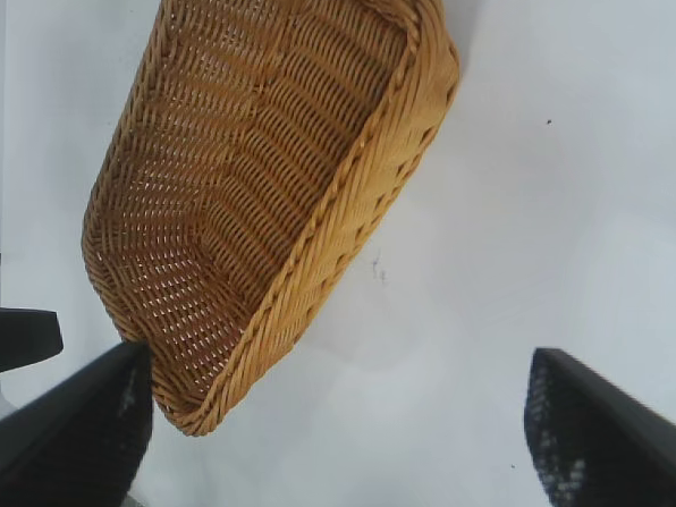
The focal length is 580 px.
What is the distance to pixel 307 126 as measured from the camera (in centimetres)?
36.1

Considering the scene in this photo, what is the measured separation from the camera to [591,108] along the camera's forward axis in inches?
10.27

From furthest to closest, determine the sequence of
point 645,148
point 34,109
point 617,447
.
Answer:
point 34,109
point 645,148
point 617,447

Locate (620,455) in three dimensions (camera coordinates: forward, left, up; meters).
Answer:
(0.088, -0.042, -0.030)

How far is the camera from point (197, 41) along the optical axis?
343 mm

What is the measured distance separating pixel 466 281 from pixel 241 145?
0.184 metres

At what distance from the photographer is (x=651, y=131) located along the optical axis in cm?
24.7

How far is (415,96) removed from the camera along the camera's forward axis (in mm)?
239

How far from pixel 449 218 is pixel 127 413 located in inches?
9.00

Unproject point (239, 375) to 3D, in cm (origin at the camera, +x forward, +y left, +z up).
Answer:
(30.2, 5.0, -6.3)

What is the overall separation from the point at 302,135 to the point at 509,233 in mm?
147

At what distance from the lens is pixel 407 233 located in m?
0.326

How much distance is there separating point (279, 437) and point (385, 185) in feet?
0.683

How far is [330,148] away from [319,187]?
0.026 meters

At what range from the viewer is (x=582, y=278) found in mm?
268

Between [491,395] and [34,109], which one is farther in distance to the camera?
[34,109]

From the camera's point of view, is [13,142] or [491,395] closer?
[491,395]

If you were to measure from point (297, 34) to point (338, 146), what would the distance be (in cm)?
7.7

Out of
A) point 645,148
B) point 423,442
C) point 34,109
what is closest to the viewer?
point 645,148

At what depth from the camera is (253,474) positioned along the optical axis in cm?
42.8

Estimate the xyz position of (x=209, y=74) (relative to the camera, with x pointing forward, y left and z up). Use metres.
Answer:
(0.358, 0.080, 0.112)

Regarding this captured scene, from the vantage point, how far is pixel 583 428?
0.323ft

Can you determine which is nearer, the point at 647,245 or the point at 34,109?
the point at 647,245
